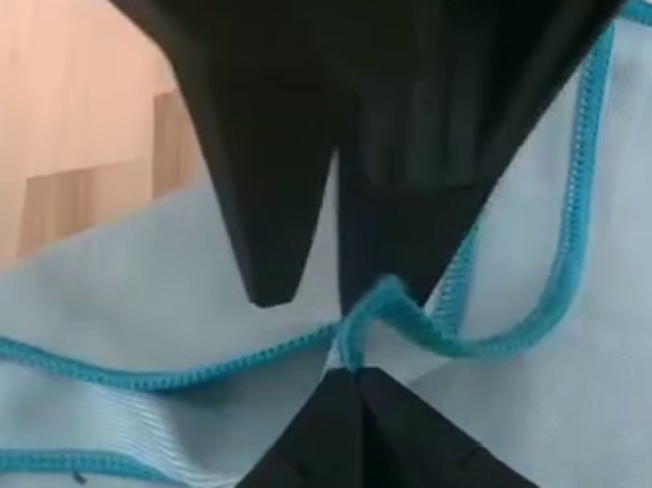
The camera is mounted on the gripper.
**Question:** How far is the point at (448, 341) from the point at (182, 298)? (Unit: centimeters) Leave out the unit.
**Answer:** 7.3

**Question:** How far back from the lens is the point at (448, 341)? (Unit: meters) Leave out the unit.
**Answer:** 0.153

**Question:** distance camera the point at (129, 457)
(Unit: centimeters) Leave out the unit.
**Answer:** 15.4

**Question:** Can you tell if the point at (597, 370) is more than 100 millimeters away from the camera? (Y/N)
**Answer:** Y

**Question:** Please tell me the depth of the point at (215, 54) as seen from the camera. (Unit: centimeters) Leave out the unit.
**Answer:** 12.3

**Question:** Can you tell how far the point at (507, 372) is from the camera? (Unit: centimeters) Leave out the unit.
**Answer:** 16.1

